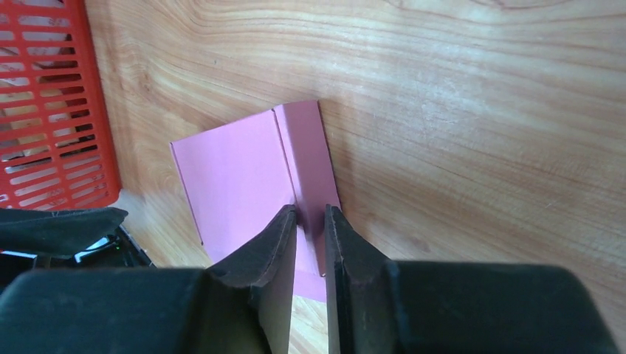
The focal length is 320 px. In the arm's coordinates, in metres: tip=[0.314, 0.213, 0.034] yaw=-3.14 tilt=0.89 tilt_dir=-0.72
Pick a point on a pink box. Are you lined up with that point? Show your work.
Pink box: at (255, 167)
Where the gripper would land, going straight down: (330, 198)
Gap right in the picture ≈ -0.027 m
Gap up in the picture ≈ 0.017 m
Picture right, in the arm's axes = (cos(yaw), sin(yaw)) = (cos(-3.14), sin(-3.14)) = (-1.000, -0.002)
Picture up, in the arm's axes = (-sin(yaw), cos(yaw)) = (0.002, -1.000)
Move = gap right × picture right + gap up × picture up = -0.027 × (-1.000, -0.002) + 0.017 × (0.002, -1.000) = (0.027, -0.017) m
New position = tip + move = (0.314, 0.213) + (0.027, -0.017) = (0.341, 0.196) m
Distance to move = √(0.027² + (-0.017)²) = 0.032 m
Lined up (within 0.02 m)? 0.032 ≥ 0.02, so no
